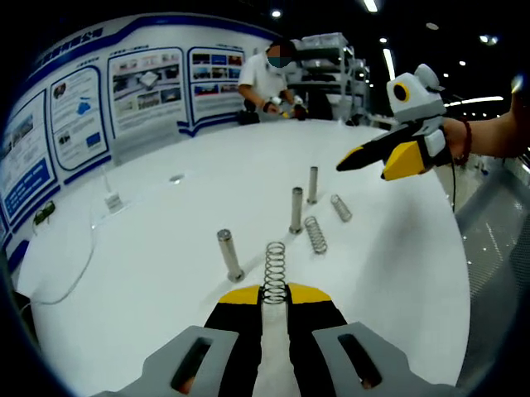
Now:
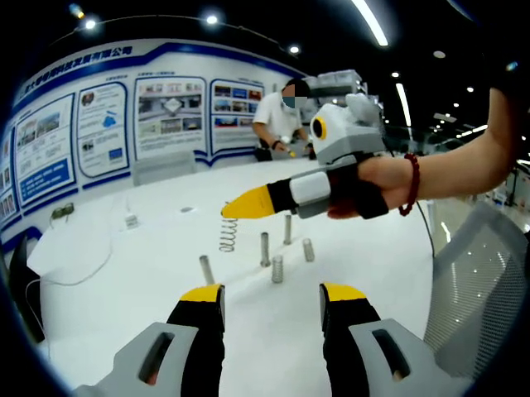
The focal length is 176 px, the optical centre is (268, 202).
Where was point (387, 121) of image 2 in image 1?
[371, 85]
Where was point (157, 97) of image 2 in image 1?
[132, 73]
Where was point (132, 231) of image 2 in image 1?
[117, 214]
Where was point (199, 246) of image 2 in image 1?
[202, 215]
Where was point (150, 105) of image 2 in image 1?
[125, 82]
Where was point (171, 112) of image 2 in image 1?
[147, 86]
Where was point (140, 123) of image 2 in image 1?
[116, 102]
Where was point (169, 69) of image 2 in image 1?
[143, 43]
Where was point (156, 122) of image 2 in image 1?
[132, 99]
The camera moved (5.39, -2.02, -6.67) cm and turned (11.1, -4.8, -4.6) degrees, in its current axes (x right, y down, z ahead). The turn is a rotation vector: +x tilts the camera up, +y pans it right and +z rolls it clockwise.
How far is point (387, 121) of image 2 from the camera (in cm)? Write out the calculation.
Same point in image 1: (371, 85)
Lens distortion: too large to triangulate
Depth ≈ 404.5 cm
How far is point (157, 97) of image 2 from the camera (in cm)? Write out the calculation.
Same point in image 1: (132, 73)
Lens distortion: too large to triangulate
Depth ≈ 148.3 cm
